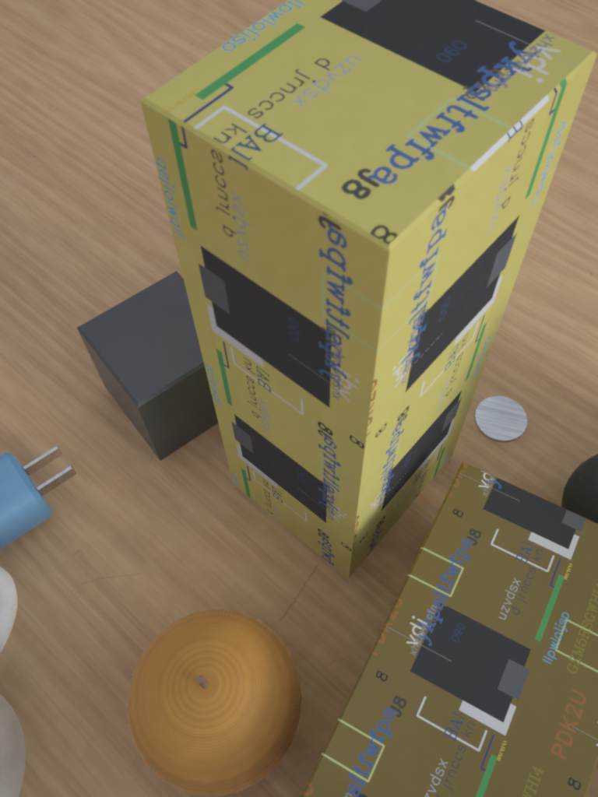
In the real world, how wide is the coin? Approximately 24 millimetres.
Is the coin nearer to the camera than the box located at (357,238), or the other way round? That's the box.
